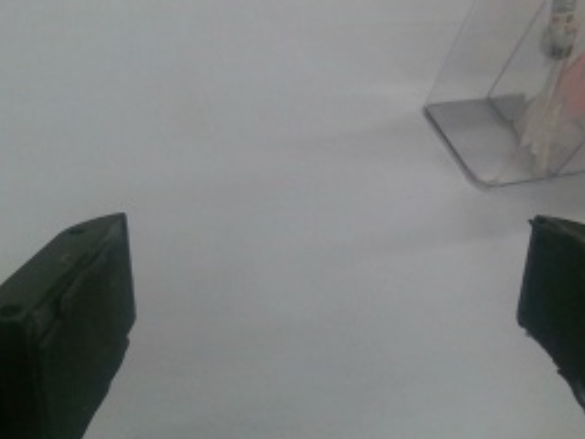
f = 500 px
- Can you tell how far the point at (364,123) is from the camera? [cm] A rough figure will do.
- 24 cm
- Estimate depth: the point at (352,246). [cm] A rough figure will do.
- 20 cm
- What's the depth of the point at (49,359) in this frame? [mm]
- 66 mm
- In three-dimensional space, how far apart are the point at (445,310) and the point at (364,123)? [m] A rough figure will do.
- 0.10 m
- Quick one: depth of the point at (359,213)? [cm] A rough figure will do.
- 21 cm
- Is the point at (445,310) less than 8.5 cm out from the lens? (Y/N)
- N
